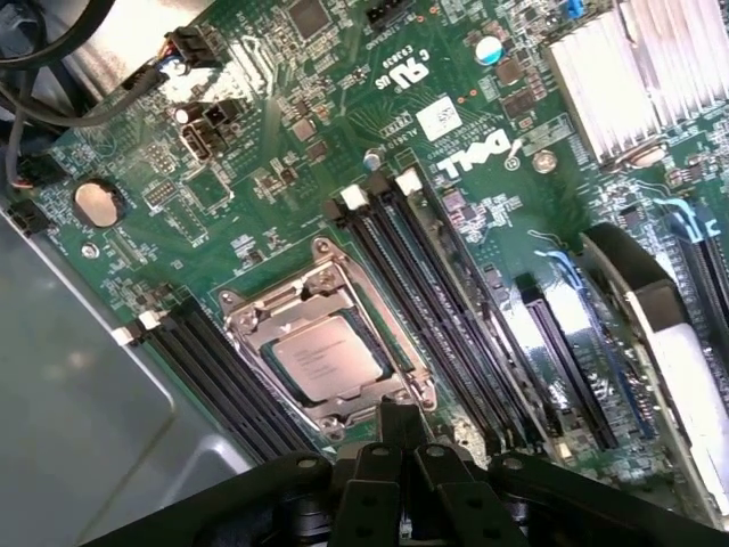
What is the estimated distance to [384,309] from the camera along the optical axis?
0.201 meters

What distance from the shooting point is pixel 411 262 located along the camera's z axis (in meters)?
0.185

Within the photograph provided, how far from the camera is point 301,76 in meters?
0.165

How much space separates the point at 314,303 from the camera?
199mm

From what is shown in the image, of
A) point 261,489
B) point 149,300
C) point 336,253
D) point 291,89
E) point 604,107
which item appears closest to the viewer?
point 261,489

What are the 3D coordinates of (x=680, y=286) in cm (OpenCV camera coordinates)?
(12.6, 0.3, 17.7)

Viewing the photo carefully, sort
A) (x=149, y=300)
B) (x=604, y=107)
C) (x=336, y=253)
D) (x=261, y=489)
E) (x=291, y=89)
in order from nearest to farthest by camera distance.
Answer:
(x=261, y=489) → (x=604, y=107) → (x=291, y=89) → (x=336, y=253) → (x=149, y=300)

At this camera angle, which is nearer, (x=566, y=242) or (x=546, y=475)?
(x=546, y=475)

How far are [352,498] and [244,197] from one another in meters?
0.140

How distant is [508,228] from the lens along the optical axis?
179mm

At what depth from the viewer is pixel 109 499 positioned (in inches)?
7.61

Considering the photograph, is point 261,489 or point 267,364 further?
point 267,364

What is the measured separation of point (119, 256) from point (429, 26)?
0.172 metres

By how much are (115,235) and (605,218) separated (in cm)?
21.3

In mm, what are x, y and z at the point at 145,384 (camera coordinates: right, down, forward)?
(-115, 56, 234)

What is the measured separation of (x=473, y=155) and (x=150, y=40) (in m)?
0.137

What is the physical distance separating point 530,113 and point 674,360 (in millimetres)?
94

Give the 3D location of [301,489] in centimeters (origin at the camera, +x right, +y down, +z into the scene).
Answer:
(-1.3, 4.4, 9.4)

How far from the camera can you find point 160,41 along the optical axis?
0.587 feet

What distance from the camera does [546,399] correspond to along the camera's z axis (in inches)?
8.30

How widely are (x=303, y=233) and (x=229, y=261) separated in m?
0.040

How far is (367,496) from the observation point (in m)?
0.085

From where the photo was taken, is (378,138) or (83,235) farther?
(83,235)
